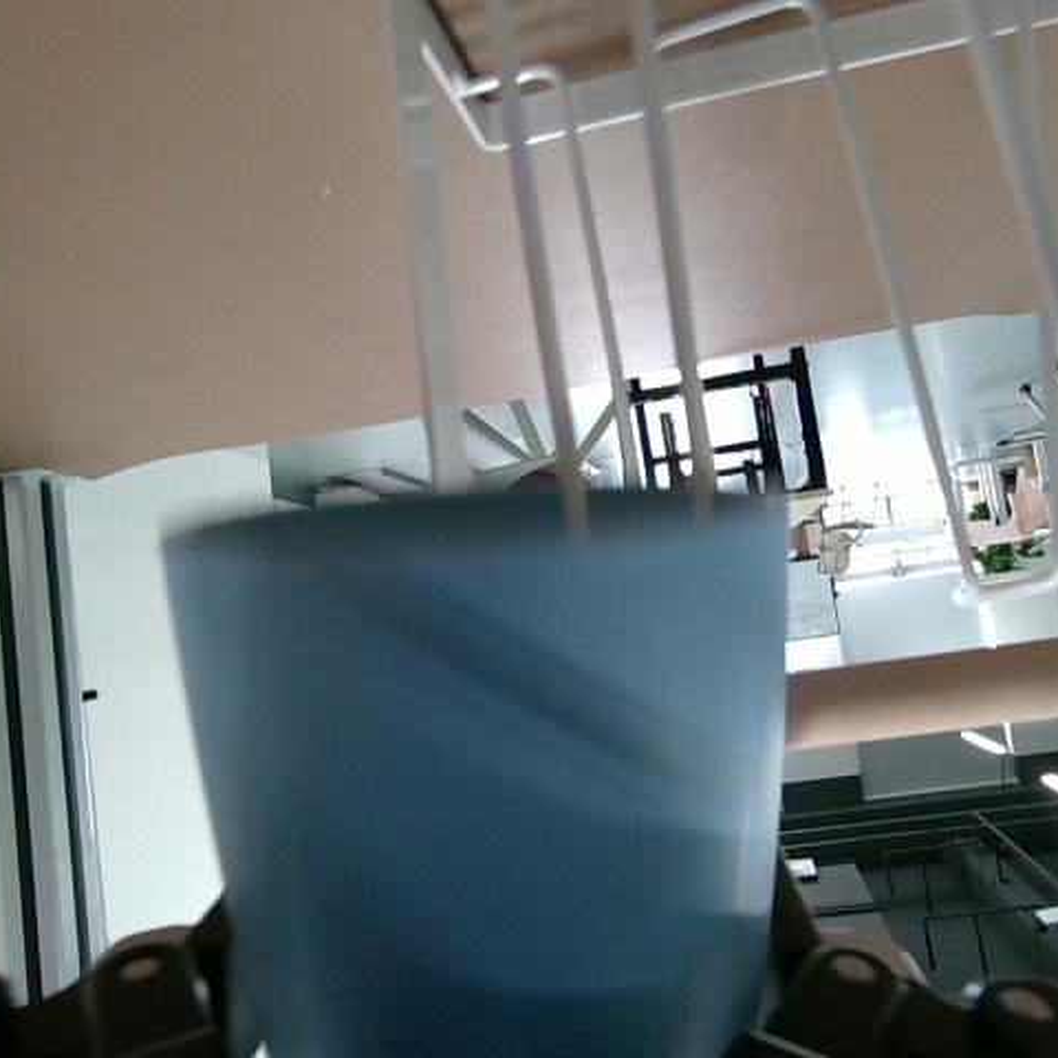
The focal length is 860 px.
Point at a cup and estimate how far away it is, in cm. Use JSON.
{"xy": [483, 772], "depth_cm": 9.1}
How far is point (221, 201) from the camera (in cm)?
27.1
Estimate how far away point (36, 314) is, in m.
0.332
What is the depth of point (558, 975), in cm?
9.6
